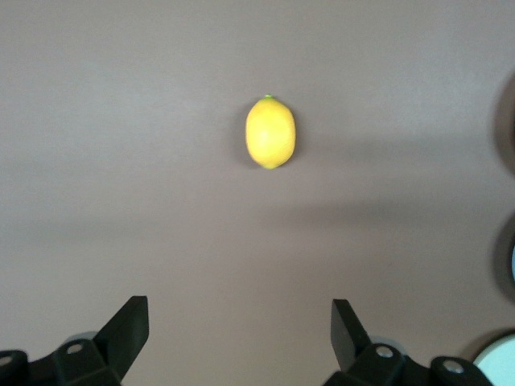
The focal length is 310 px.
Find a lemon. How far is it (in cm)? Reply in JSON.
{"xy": [270, 124], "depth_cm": 37.7}
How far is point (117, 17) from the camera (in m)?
0.402
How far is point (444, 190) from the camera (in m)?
0.445
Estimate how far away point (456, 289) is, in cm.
47.7
